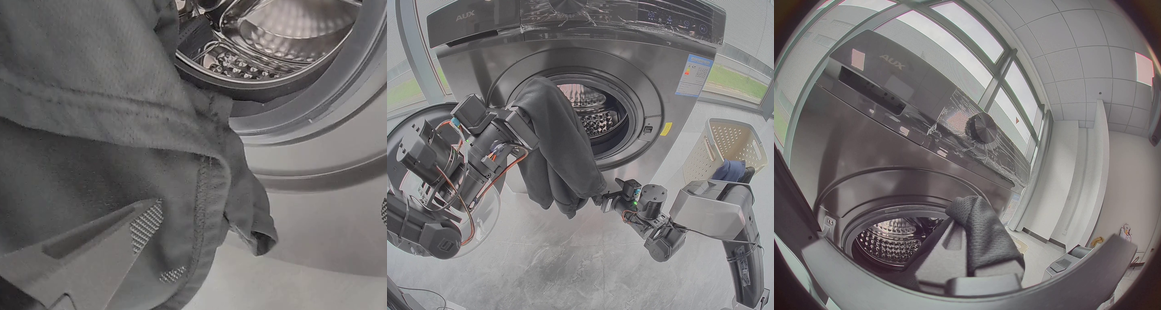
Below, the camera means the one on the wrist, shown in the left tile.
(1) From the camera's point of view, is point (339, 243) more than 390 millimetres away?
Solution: No
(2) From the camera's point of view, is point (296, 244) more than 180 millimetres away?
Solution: Yes
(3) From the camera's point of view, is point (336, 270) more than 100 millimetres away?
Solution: Yes
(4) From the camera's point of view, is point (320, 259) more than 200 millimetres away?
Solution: Yes
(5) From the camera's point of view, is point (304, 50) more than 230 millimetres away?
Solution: Yes
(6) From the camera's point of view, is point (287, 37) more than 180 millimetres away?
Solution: Yes
